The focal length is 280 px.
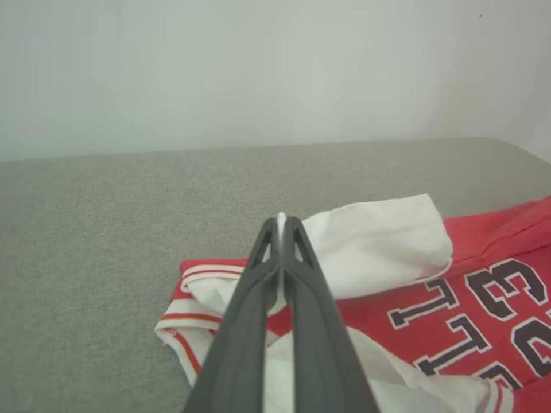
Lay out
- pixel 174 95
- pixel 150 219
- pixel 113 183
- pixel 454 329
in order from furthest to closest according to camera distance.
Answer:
pixel 174 95 > pixel 113 183 > pixel 150 219 > pixel 454 329

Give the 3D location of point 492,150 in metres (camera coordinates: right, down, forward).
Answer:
(0.419, -0.108, 0.530)

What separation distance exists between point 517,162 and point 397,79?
10.73 inches

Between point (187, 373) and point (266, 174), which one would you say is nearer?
point (187, 373)

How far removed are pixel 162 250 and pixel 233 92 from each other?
0.346 metres

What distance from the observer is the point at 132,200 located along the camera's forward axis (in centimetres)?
25.2

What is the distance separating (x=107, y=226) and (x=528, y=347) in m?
0.325

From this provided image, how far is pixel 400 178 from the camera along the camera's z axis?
359mm

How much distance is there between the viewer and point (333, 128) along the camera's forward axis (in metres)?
0.581

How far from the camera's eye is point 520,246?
25.6 centimetres

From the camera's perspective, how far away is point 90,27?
0.359 m

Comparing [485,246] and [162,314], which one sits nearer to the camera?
[162,314]

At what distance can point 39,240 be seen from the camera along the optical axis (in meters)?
0.202

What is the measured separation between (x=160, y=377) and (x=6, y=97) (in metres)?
0.444

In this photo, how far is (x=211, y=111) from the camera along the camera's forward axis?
47.6 centimetres

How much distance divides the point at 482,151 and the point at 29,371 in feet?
2.193

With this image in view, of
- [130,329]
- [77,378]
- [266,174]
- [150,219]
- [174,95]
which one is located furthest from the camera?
[174,95]

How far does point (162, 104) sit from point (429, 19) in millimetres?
500

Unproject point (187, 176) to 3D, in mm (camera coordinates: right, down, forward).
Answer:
(-92, -31, 295)

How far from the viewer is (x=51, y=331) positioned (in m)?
0.152

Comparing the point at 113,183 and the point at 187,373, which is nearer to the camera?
the point at 187,373

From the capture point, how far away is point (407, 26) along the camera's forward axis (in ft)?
1.660

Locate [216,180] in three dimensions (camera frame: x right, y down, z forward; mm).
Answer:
(-62, -27, 295)
